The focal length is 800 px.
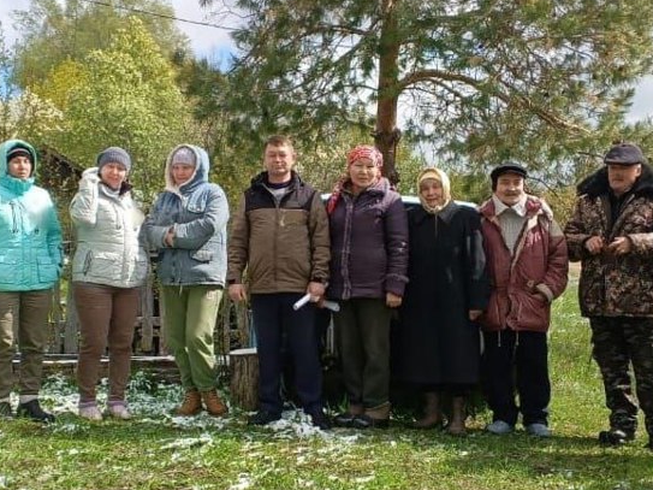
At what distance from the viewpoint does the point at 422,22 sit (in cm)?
720

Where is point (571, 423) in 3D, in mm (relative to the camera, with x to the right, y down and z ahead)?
(1784, 1294, 5747)

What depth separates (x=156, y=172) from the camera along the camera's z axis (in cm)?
1909

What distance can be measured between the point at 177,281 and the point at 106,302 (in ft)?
1.61

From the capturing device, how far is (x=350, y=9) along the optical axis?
25.1 feet

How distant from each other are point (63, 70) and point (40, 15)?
545 centimetres

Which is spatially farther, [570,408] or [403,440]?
[570,408]

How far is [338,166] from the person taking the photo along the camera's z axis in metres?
13.0

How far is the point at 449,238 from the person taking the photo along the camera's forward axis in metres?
5.10

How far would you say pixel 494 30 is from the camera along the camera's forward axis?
712cm

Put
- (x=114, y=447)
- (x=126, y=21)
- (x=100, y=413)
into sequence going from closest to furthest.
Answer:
(x=114, y=447)
(x=100, y=413)
(x=126, y=21)

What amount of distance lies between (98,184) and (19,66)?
36.7 metres

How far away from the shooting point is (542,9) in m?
7.01

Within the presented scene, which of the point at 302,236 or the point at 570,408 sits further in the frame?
the point at 570,408

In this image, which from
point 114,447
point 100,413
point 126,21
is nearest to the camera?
point 114,447

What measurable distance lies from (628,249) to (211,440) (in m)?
2.69

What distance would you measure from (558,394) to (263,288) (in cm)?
322

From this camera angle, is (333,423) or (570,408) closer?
(333,423)

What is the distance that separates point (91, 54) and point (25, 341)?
26923 millimetres

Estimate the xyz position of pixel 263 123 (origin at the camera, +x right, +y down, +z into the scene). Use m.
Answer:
(-0.64, -1.25, 8.24)

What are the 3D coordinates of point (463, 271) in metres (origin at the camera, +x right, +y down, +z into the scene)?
(0.88, 0.17, 5.09)

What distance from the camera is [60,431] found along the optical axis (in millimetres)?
5023

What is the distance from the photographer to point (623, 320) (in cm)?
486
